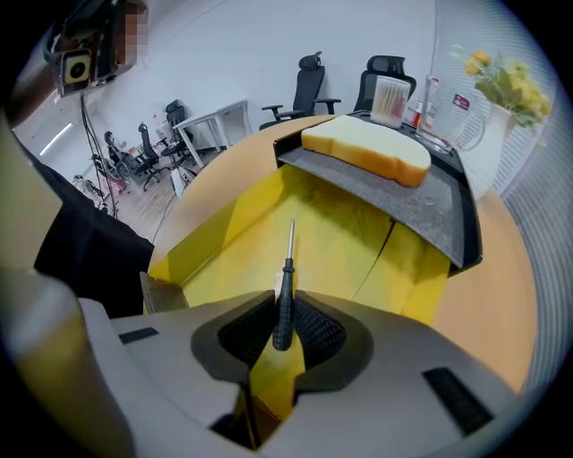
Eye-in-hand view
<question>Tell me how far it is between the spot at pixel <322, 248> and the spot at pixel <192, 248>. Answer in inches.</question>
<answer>About 5.3 in, straight-line.</answer>
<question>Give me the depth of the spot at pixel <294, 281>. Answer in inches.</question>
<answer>4.9 in, roughly.</answer>
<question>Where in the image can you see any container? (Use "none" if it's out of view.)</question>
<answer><223, 241></answer>
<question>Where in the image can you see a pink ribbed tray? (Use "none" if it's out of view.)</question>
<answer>none</answer>
